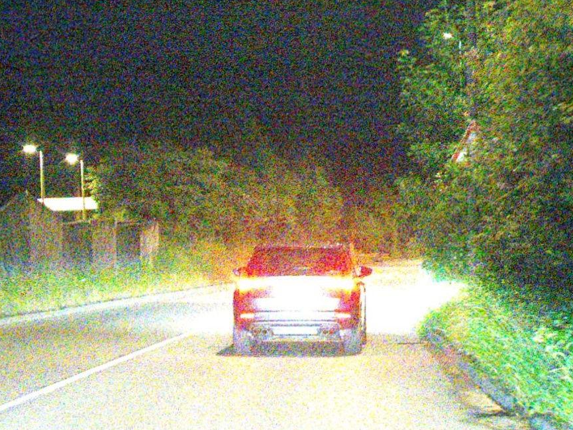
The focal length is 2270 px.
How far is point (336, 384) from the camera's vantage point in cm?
2496

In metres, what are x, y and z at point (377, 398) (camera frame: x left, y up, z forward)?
(-0.90, -1.82, 22.61)

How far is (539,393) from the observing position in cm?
2001

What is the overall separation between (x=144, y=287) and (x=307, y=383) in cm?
3352

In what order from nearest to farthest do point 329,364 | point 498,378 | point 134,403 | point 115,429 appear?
point 115,429
point 134,403
point 498,378
point 329,364

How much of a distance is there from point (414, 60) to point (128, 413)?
2773cm

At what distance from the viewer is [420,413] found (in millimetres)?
20534

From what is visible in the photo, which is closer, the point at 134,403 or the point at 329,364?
the point at 134,403

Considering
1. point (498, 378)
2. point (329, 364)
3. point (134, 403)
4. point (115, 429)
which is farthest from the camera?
point (329, 364)

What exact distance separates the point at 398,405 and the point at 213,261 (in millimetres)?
54205

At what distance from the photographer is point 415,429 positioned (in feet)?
62.0

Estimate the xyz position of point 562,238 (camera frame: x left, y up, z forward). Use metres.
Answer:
(-2.13, -0.18, 17.60)

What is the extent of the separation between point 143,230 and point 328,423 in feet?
150

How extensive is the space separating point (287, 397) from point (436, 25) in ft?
82.9

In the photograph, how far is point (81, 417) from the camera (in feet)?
64.9

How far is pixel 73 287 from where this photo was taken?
1987 inches

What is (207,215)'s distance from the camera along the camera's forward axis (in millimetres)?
79735

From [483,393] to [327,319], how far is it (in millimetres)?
6843

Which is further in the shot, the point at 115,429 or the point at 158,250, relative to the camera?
the point at 158,250

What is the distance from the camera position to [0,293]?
44.4 meters

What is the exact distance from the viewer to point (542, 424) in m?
19.2

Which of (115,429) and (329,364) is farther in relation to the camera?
(329,364)

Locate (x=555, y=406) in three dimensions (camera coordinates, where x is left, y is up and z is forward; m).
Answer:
(-2.28, -1.61, 19.28)
